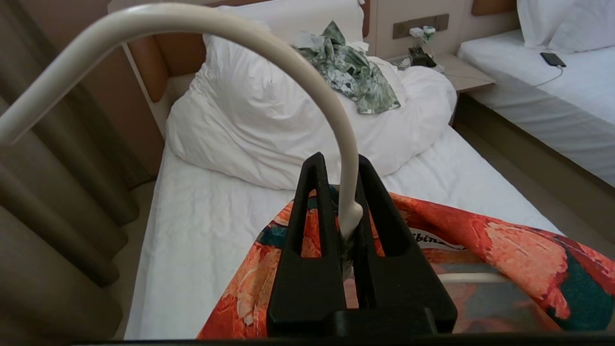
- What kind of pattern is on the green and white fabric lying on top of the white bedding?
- A leafy print
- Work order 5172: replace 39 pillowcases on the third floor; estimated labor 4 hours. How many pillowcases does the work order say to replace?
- The work order says to replace 39 pillowcases.
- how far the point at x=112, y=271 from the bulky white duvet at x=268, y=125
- 1.17 m
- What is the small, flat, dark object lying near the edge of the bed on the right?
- A phone
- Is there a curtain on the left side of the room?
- Yes, there is.
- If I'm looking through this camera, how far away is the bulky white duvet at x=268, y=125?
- 1.01 m
